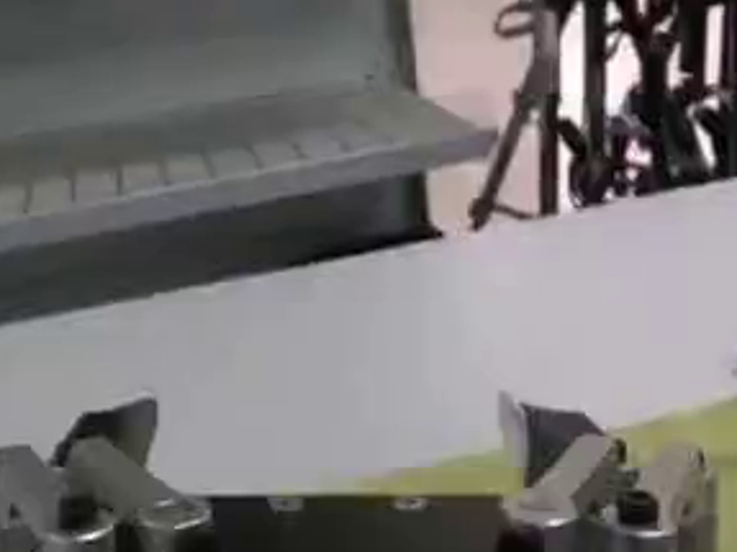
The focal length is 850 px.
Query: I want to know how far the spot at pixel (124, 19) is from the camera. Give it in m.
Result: Looks like 1.23 meters.
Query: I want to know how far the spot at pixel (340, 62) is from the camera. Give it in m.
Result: Looks like 1.37 meters.
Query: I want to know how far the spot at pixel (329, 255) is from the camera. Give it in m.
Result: Looks like 1.44 meters.
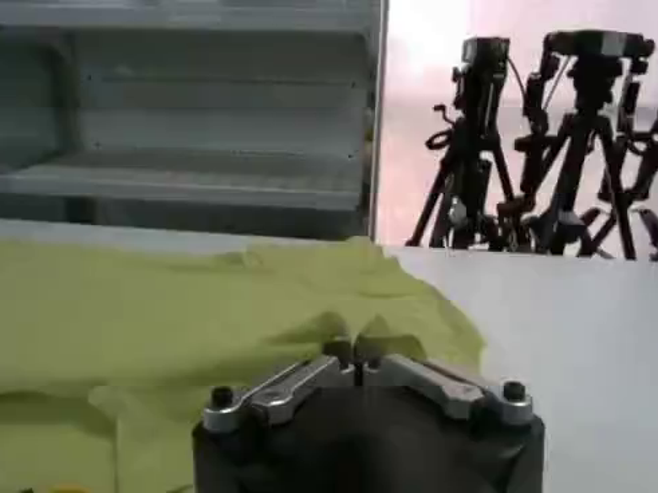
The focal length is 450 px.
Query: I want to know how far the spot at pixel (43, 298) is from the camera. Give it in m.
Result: Looks like 0.41 meters.
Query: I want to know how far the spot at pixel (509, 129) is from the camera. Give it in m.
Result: Looks like 1.36 meters.
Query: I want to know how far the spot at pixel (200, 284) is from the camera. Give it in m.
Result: Looks like 0.44 meters.
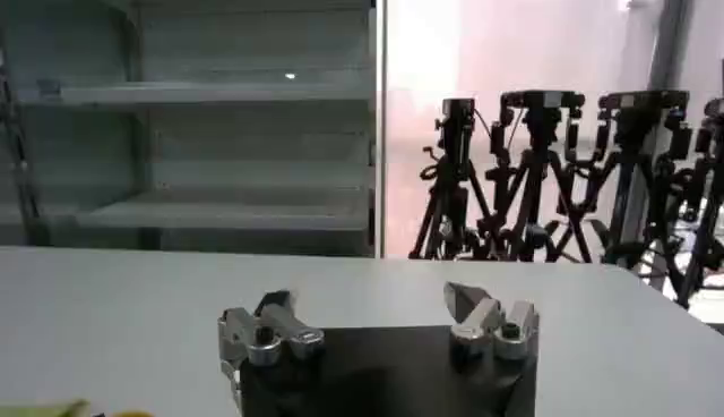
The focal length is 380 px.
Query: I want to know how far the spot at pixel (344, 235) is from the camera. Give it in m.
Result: Looks like 1.43 meters.
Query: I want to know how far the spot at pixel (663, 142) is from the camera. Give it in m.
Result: Looks like 1.11 meters.
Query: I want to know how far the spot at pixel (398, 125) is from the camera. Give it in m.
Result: Looks like 1.40 meters.
